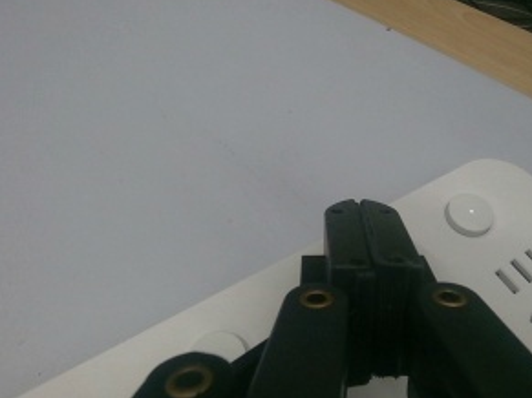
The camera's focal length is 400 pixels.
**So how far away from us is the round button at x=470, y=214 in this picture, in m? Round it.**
0.12 metres

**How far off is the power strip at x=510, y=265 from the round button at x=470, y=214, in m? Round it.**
0.02 metres

